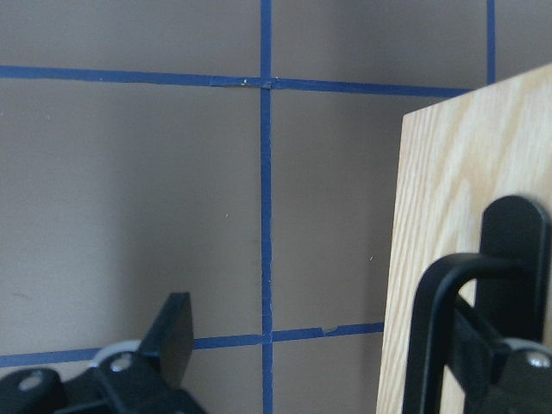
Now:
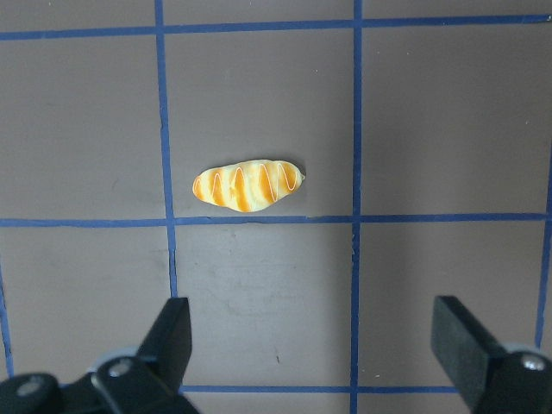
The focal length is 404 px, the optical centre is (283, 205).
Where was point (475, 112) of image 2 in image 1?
[155, 202]
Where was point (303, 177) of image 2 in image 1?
out of view
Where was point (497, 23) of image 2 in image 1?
[176, 85]
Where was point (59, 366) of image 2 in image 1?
out of view
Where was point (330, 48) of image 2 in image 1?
out of view
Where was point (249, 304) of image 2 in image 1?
out of view
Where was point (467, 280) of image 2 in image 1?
out of view
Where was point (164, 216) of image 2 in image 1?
out of view
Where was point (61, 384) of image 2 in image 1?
on the gripper
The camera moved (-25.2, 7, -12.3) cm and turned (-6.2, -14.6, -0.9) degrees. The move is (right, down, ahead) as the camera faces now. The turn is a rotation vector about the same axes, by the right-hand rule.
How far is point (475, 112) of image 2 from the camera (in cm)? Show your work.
In image 1: (155, 202)
Lens distortion: small
Corrected for the turn = (155, 202) rotated by (6.2, 14.6, 0.9) degrees = (262, 158)
Disparity in x = 262 - 475 = -213 px
Pixels from centre = 262 - 283 = -21 px
Depth = (focal length · move right - pixels from centre · move ahead) / disparity = (404 · (-25.2) - (-21) · (-12.3)) / (-213) = (-10180.8 - 258.3) / (-213) = -10439.1 / (-213) = 49.0 cm
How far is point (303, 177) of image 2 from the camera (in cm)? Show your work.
In image 1: out of view, so can't triangulate
Depth by eye ≈ 50.0 cm
